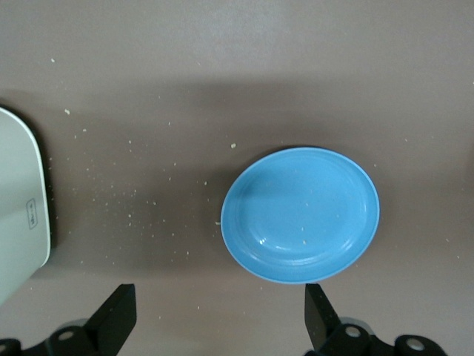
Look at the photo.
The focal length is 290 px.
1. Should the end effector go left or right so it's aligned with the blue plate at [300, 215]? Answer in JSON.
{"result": "right"}
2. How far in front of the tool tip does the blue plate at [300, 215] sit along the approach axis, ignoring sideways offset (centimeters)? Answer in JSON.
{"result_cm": 21.6}
